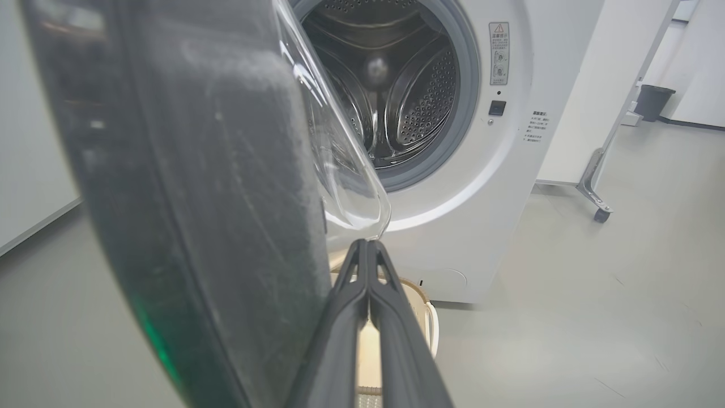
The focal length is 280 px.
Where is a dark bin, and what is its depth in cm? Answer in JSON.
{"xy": [653, 102], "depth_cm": 227.7}
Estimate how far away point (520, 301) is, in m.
0.703
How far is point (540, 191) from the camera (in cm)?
119.0
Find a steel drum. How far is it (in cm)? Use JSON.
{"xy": [396, 84], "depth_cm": 66.6}
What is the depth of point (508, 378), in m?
0.541
